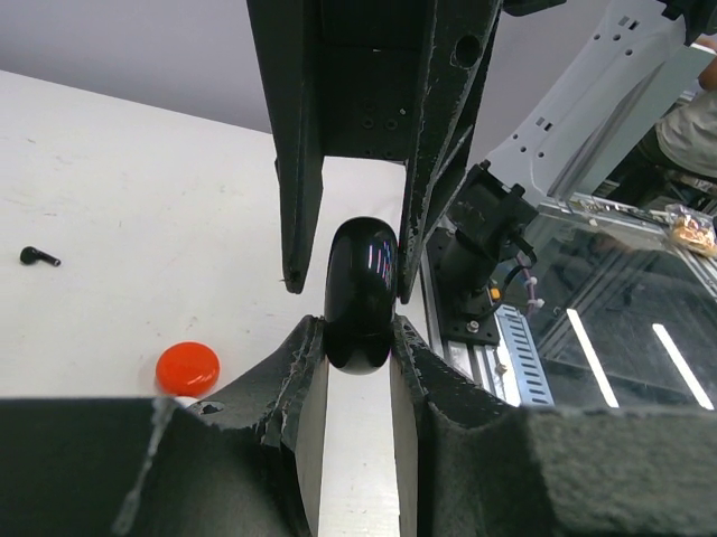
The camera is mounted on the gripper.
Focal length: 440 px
Measured from the camera, the surface at x=469, y=206 is 46 cm away.
As for the surface at x=408, y=120 and the surface at x=555, y=238, the farther away is the surface at x=555, y=238.
The real-world distance between the surface at x=168, y=266 and the surface at x=555, y=238 is approximately 57 cm.
The surface at x=168, y=266 sits 45 cm from the camera.
Given the surface at x=87, y=307 and the surface at x=71, y=26, the farther one from the lens is the surface at x=71, y=26.
The range from the camera to the surface at x=296, y=188 is 14 cm.
